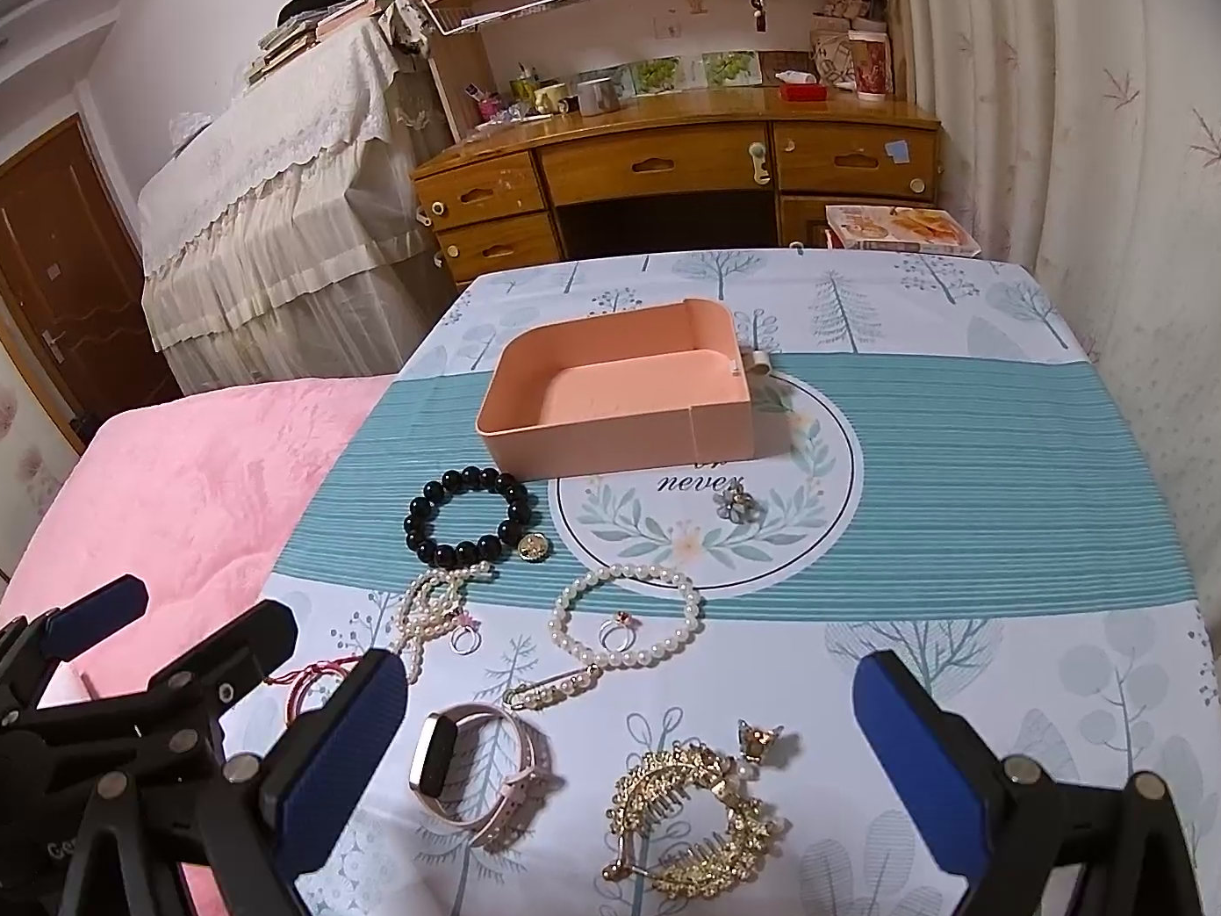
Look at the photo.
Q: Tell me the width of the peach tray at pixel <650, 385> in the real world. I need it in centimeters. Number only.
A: 19.2
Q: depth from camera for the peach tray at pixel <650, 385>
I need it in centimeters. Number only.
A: 40.1
